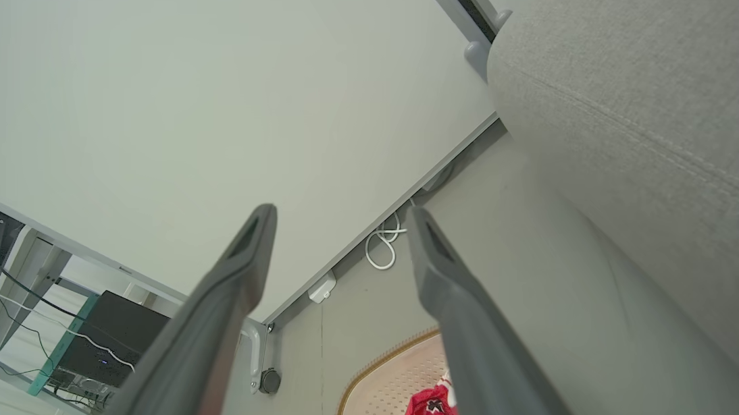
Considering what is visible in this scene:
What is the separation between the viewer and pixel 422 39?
65.8 cm

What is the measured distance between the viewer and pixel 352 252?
3.370ft

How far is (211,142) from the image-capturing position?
692mm

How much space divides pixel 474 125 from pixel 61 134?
902 millimetres

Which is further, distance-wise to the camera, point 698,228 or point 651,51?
point 651,51

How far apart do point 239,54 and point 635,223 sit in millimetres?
649

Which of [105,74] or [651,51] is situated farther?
[105,74]

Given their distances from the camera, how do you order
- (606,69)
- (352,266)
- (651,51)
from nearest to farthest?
(651,51)
(606,69)
(352,266)

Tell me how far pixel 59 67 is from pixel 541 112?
0.81 metres

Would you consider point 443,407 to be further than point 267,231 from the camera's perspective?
Yes

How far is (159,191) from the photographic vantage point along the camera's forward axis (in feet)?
2.40

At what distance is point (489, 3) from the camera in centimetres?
64.4

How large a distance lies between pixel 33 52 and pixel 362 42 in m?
0.62

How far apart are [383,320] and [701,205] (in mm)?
666

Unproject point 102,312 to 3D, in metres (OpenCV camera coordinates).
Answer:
(-1.419, 0.560, 1.635)

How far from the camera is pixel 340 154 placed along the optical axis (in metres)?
0.76

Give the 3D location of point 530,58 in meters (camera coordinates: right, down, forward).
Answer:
(0.163, -0.152, 0.338)

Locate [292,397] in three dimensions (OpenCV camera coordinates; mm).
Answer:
(-200, 495, 855)

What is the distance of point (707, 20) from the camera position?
0.20 metres

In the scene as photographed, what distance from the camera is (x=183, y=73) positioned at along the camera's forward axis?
60.7cm

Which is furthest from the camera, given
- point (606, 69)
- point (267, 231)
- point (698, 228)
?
point (606, 69)

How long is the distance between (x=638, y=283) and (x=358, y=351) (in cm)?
55.3

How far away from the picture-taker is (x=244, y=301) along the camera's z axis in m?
0.08
